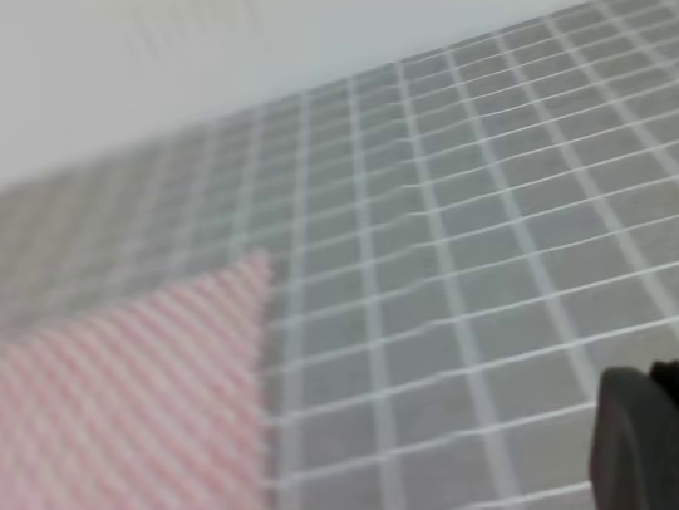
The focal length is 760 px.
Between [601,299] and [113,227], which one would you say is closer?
[601,299]

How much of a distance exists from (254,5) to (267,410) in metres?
0.435

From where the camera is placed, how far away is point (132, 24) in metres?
0.710

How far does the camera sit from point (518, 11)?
27.86 inches

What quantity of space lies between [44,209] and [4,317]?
177 mm

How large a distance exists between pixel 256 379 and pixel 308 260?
4.23 inches

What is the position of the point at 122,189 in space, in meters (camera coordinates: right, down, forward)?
(-0.198, -0.060, 0.703)

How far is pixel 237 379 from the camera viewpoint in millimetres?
422

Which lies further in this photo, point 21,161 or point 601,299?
point 21,161

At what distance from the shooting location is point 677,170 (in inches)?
17.68

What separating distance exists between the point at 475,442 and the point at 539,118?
0.300 meters

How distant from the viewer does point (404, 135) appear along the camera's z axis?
0.606 metres

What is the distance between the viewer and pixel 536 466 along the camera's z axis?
12.29 inches

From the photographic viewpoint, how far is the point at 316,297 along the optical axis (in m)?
0.462

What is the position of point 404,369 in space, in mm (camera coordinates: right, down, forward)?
(33, 58, 385)

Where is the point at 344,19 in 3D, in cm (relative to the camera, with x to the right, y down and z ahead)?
(0.5, -21.7, 70.9)

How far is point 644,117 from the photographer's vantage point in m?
0.510

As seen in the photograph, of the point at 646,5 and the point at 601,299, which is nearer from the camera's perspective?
the point at 601,299

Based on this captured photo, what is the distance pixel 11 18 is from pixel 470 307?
1.741ft

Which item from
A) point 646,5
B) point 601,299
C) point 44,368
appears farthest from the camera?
point 646,5

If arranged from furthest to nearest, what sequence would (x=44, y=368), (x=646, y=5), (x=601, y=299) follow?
(x=646, y=5) > (x=44, y=368) > (x=601, y=299)

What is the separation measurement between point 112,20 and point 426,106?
30.2 cm

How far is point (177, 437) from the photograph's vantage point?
1.312 ft
